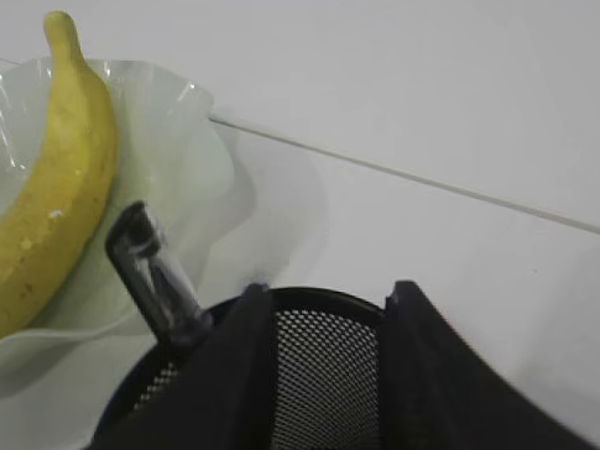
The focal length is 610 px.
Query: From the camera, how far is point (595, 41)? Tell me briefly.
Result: Roughly 16.0 in.
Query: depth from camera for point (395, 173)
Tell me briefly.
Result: The camera is 13.6 in from point (395, 173).
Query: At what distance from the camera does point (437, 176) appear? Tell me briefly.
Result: It's 13.3 in away.
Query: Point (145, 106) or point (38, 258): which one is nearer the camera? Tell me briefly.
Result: Point (38, 258) sits closer.
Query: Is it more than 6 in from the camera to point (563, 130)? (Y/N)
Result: Y.
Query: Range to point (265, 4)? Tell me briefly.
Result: Depth: 20.3 in.
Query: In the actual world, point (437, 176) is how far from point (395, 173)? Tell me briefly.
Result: I get 0.9 in.
